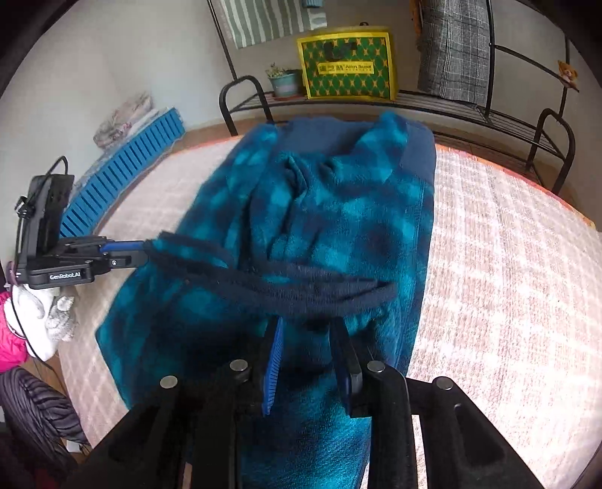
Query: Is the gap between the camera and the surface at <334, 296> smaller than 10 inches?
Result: yes
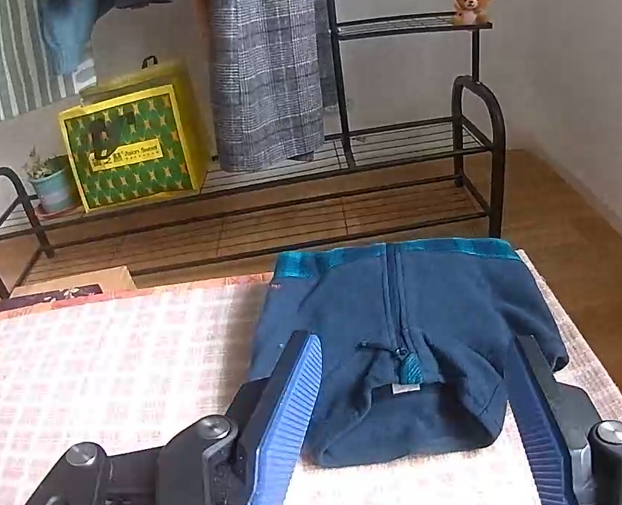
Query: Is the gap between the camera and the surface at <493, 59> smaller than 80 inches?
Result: yes
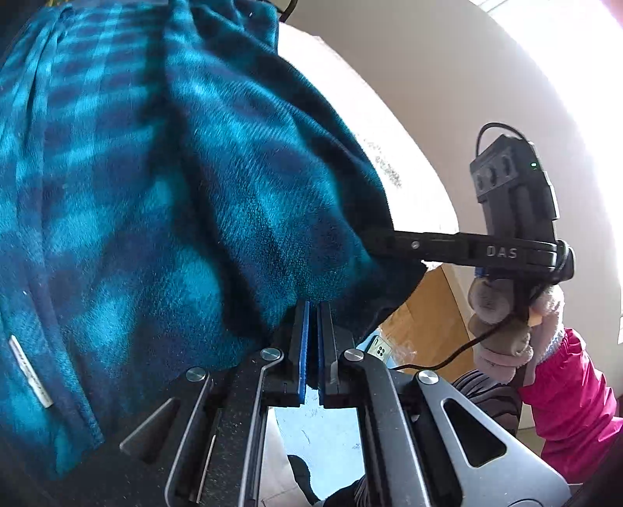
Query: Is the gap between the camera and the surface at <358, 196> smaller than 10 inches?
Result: yes
